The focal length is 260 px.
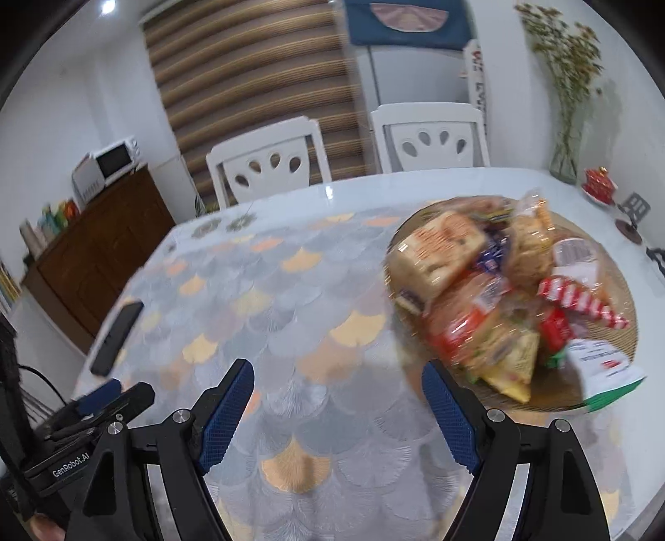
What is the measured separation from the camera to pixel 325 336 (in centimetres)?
26.1

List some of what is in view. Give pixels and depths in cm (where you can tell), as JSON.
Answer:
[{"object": "white-and-green packet", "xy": [602, 370]}, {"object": "crinkly plastic-wrapped snacks", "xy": [477, 283], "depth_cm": 15.8}, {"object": "tray", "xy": [614, 283]}]

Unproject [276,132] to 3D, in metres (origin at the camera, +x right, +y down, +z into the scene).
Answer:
(-0.170, -0.476, 0.628)

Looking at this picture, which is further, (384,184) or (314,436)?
(384,184)

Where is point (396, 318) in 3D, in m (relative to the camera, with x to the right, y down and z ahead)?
(0.064, 0.025, 0.256)

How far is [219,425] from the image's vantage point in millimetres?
74

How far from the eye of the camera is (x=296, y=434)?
0.636 feet

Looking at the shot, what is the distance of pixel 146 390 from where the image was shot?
0.138 meters

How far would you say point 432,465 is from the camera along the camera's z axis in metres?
0.153

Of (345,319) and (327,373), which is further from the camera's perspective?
(345,319)

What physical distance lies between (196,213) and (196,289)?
1.711 metres

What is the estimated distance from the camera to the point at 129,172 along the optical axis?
1.116 meters

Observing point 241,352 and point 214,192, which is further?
point 214,192

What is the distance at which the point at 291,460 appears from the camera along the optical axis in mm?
177

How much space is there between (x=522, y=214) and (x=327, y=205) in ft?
1.282

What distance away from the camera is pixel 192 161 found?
1466mm

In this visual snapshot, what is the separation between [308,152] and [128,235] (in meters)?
1.218

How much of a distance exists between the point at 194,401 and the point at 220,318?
0.384 feet
